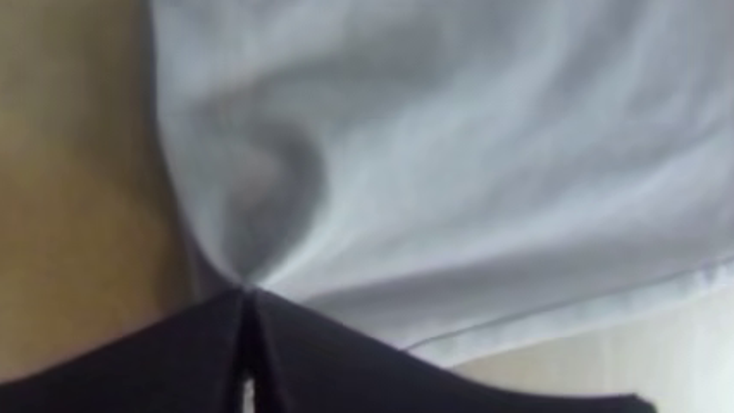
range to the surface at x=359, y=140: 13.3 cm.
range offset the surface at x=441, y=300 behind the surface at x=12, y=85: 4.7 cm.
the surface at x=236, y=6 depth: 12.1 cm.
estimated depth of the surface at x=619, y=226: 17.6 cm.
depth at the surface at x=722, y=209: 19.8 cm.
